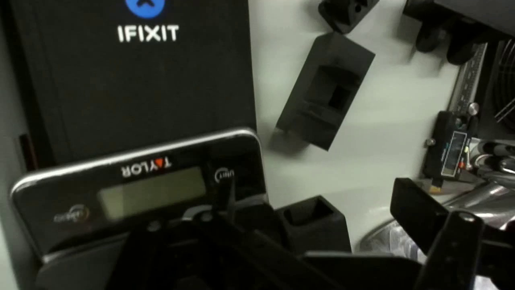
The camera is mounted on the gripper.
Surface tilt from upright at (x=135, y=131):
87 degrees
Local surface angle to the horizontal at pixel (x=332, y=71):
7 degrees
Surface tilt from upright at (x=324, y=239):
83 degrees
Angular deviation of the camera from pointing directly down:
18 degrees
